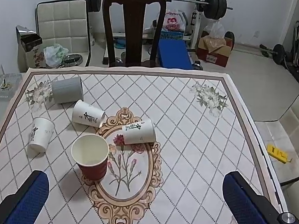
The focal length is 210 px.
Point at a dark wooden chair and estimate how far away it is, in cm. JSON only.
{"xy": [133, 28], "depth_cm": 133.7}
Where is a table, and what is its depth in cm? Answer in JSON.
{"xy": [188, 195], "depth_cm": 50.5}
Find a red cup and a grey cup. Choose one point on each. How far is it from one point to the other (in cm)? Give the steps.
Red cup: at (92, 156), depth ≈ 48.0 cm
Grey cup: at (67, 86), depth ≈ 67.0 cm
Offset in the image plane ≈ 22.8 cm
Depth offset = 67.0 - 48.0 = 19.0 cm
Total distance = √(offset in the image plane² + depth offset²) = √(22.8² + 19.0²) = 29.7 cm
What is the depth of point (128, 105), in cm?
72.6
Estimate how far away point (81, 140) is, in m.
0.484
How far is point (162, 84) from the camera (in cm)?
81.5
